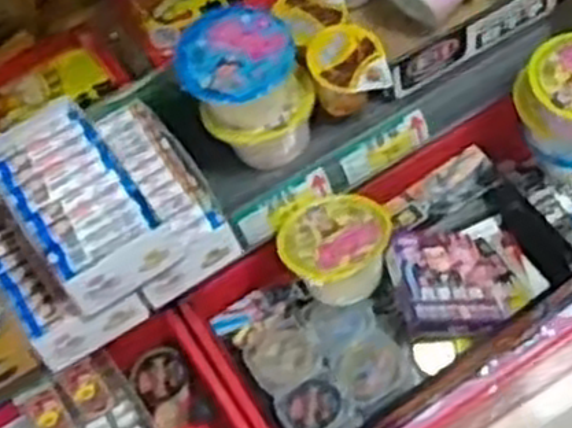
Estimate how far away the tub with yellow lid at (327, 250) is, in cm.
88.6
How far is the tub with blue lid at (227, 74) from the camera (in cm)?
83.8
